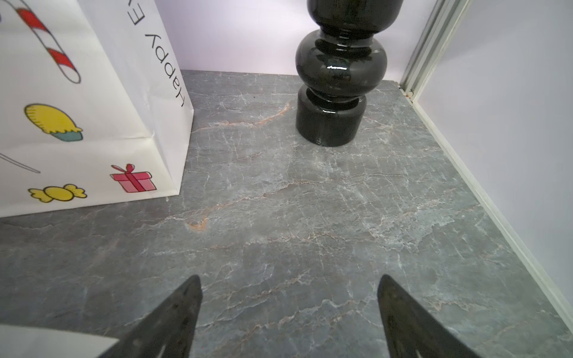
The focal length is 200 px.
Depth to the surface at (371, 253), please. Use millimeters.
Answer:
188 millimeters.
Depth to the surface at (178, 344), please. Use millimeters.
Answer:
82 millimeters.
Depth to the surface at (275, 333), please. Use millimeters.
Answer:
148 millimeters.
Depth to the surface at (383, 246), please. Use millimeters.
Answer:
192 millimeters.
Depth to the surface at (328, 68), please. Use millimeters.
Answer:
207 millimeters.
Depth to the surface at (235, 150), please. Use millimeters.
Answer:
261 millimeters.
